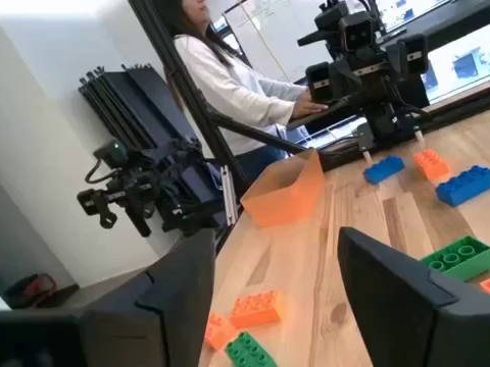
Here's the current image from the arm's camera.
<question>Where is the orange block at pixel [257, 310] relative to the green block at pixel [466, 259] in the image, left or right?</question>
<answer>left</answer>
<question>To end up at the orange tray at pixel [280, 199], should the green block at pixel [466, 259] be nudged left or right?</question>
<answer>left</answer>
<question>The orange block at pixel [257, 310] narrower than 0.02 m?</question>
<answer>no</answer>
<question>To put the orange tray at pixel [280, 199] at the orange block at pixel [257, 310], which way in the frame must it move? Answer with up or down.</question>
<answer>down</answer>
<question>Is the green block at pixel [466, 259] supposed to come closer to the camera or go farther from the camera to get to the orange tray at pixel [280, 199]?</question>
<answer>farther</answer>
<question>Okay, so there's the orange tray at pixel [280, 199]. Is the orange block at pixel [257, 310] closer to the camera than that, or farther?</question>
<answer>closer</answer>
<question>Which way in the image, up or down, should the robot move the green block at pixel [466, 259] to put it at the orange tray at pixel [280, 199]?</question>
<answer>up</answer>
